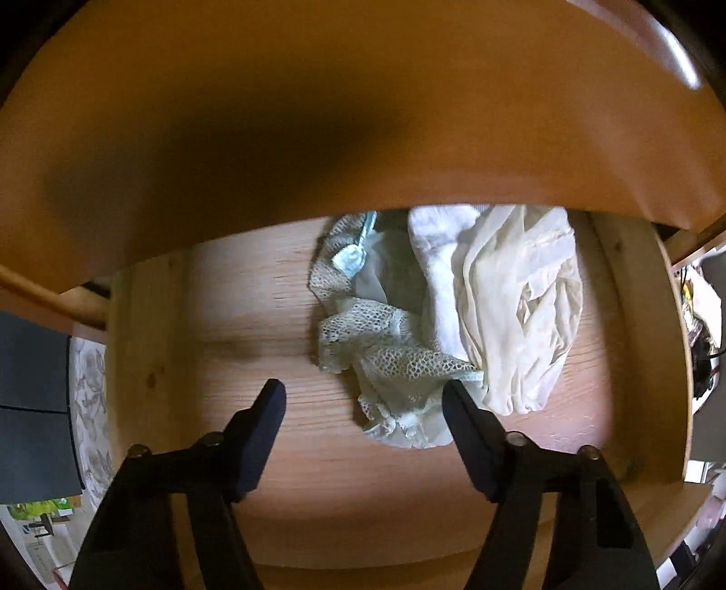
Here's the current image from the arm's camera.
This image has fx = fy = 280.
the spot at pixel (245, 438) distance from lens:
3.0 inches.
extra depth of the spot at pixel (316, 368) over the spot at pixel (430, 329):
1.2 inches.
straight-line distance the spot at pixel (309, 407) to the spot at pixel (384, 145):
5.7 inches.
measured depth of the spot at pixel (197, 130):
1.5 inches.
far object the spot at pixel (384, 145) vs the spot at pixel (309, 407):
The spot at pixel (309, 407).
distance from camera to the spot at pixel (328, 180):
2.4 inches.
